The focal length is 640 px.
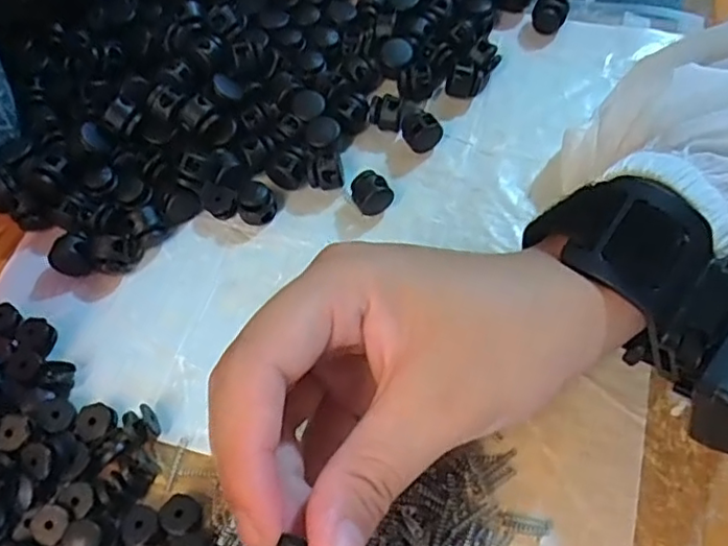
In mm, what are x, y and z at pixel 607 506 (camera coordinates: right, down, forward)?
(85, 82, 227)

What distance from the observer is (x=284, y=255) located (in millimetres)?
279

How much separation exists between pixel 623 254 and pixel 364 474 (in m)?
0.101

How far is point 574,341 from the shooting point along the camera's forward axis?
18.4cm

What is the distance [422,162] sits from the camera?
11.74 inches

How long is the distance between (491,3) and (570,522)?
0.246 m

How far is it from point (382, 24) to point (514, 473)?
0.722 ft

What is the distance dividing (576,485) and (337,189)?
15.5 centimetres

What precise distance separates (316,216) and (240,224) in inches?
1.35

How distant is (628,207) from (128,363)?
0.194m

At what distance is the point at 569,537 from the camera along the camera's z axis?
0.224 m

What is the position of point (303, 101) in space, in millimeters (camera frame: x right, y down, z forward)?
(-28, -80, 299)

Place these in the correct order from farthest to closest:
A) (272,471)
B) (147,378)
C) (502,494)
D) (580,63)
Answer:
(580,63) → (147,378) → (502,494) → (272,471)

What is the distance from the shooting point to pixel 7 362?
25.2cm

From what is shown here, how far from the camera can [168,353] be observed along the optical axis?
260mm

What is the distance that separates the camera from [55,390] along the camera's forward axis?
24.8 cm

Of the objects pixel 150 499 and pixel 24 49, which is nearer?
pixel 150 499

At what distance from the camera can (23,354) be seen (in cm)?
25.3

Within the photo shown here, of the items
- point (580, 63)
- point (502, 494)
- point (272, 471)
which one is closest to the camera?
point (272, 471)

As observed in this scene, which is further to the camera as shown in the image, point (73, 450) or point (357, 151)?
point (357, 151)

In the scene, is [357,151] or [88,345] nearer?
[88,345]

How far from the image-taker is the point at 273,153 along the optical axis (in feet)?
0.939

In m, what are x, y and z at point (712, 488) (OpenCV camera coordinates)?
(0.123, 0.076, 0.229)
